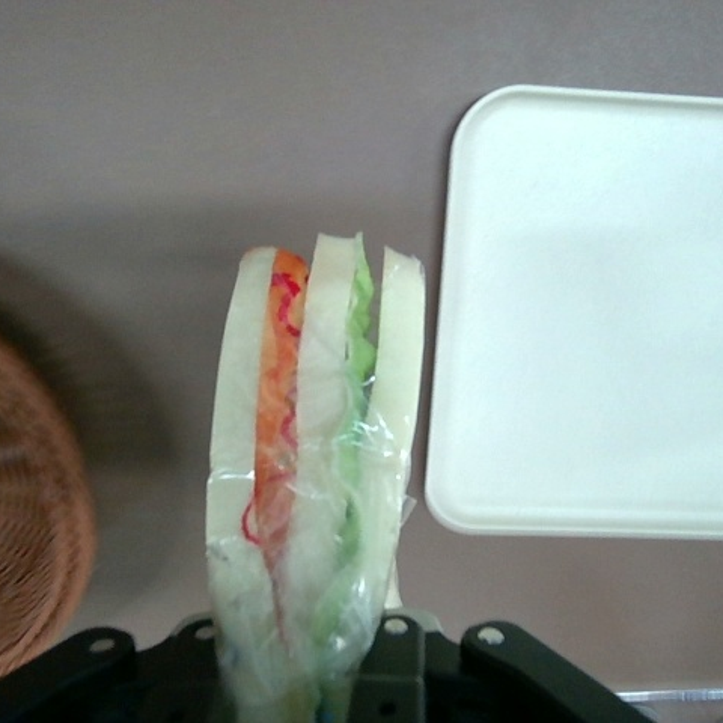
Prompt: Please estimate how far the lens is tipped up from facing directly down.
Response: About 19°.

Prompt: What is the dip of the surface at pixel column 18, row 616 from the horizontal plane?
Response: About 54°.

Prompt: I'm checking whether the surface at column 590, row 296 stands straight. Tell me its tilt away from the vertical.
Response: About 90°.

